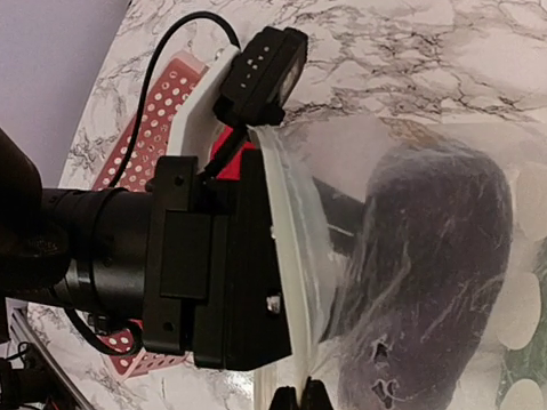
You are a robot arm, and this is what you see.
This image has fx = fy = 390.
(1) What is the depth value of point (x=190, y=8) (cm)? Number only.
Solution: 55.2
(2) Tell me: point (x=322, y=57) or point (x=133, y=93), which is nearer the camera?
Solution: point (x=322, y=57)
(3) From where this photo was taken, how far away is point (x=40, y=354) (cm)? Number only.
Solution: 59.2
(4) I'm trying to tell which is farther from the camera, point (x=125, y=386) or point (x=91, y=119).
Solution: point (x=91, y=119)
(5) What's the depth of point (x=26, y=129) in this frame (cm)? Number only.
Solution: 65.5
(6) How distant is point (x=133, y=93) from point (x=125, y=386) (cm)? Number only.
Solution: 43.3
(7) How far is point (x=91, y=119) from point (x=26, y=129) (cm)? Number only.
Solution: 15.7
